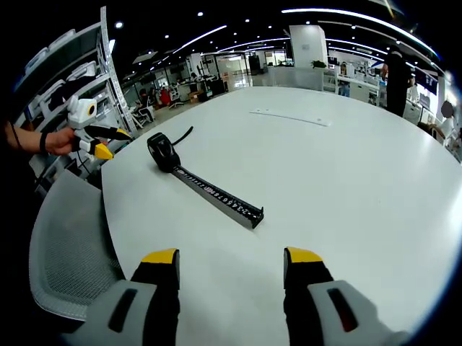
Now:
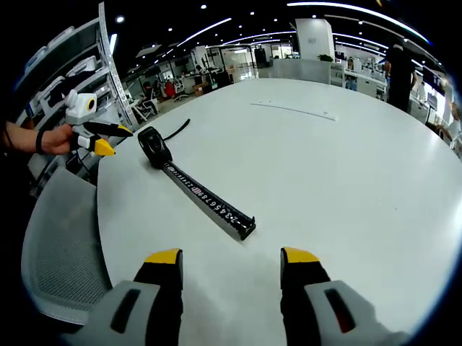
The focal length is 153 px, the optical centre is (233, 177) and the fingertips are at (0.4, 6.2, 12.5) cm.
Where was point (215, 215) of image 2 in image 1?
[231, 212]
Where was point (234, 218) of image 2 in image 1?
[246, 211]
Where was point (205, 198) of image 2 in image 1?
[220, 198]
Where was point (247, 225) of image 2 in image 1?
[258, 216]
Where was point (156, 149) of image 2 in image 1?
[166, 154]
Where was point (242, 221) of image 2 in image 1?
[252, 213]
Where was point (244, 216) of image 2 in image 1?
[253, 208]
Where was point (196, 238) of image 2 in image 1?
[206, 237]
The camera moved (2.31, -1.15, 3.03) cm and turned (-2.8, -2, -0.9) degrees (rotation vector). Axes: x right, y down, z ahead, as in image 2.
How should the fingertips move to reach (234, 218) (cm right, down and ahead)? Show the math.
In image 1: (246, 211)
Lens distortion: small
Corrected for the turn = (246, 211) rotated by (2.8, 2, 0.9) degrees = (251, 204)
Parallax in x = 251 - 234 = 17 px
Pixels from centre = 251 - 233 = 18 px
Depth = (focal length × move right - pixels from centre × move ahead) / parallax = (153 × 2.31 - 18 × 3.03) / 17 = (353.43 - 54.54) / 17 = 298.89 / 17 = 17.6 cm
Right of the camera = (x - centre x) × depth / focal length = (234 - 233) × 17.6 / 153 = 0.1 cm
Down from the camera = (y - centre y) × depth / focal length = (218 - 177) × 17.6 / 153 = 4.7 cm
From the fingertips = (right, down, depth) - fingertips = (0.1, 4.7, 17.6) - (0.4, 6.2, 12.5) = (-0.3, -1.5, 5.1) cm
Between the fingers? no
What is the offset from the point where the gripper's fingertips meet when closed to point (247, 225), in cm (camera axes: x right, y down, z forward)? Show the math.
In image 1: (258, 216)
Lens distortion: small
Corrected for the turn = (258, 216) rotated by (2.8, 2, 0.9) degrees = (263, 209)
Parallax in x = 263 - 247 = 16 px
Pixels from centre = 263 - 233 = 30 px
Depth = (focal length × move right - pixels from centre × move ahead) / parallax = (153 × 2.31 - 30 × 3.03) / 16 = (353.43 - 90.9) / 16 = 262.53 / 16 = 16.4 cm
Right of the camera ≈ 1.5 cm
Down from the camera ≈ 5.3 cm
From the fingertips = (right, down, depth) - fingertips = (1.5, 5.3, 16.4) - (0.4, 6.2, 12.5) = (1.1, -0.9, 3.9) cm
Between the fingers? no
